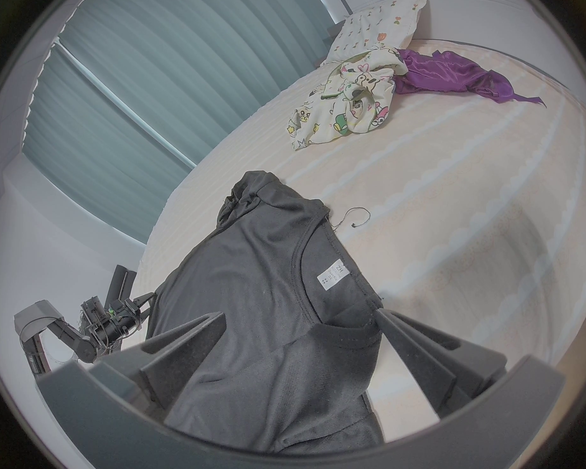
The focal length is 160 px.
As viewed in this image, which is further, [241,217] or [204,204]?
[204,204]

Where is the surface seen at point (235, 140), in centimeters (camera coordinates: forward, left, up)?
(76.1, 30.2, 48.8)

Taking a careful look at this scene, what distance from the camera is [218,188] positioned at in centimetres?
50.2

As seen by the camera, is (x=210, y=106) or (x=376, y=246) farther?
(x=210, y=106)

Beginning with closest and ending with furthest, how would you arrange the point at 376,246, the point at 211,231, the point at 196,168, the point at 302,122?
the point at 376,246 → the point at 302,122 → the point at 211,231 → the point at 196,168

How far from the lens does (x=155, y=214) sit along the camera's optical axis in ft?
5.502

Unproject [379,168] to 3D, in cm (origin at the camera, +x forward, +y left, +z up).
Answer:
(19.6, -11.7, 8.8)

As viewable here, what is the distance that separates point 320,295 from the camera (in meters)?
0.160

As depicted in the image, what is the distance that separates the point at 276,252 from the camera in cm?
21.9

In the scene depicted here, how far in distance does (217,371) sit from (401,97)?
1.891 feet

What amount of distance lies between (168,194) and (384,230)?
6.851 feet

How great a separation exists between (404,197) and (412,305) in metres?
0.115

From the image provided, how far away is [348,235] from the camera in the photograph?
18.0 centimetres

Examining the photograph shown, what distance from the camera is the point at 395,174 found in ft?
0.585

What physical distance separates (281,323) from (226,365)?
10.3 cm

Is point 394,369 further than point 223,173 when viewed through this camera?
No

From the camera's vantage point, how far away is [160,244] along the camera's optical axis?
0.665m

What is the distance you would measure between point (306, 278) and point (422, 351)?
0.454ft

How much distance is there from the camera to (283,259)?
8.22 inches

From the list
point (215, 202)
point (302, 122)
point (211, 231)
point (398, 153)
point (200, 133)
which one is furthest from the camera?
point (200, 133)

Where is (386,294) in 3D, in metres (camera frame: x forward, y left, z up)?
(0.131, -0.083, -0.054)

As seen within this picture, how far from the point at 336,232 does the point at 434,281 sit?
114 millimetres

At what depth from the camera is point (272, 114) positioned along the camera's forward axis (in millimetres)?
644
